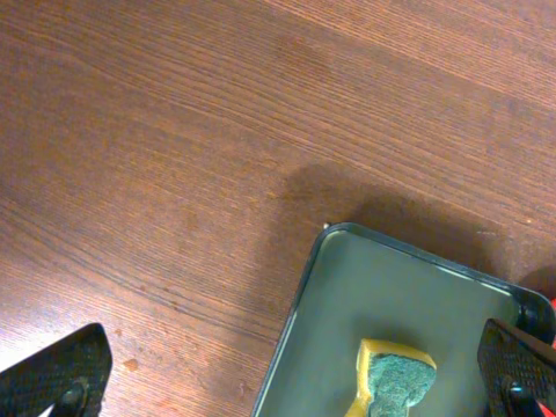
How far away does the surface at x=155, y=90 sit from the point where this was shot (millimeters)? Roughly is fine. Just the number.

325

How distant is the surface at x=448, y=345 from the surface at x=155, y=90 (millimeters)? Roughly is fine. Just the number.

325

Distance, the surface at x=211, y=357 to the surface at x=20, y=34 (millimeters)? Roughly is fine. Just the number.

322

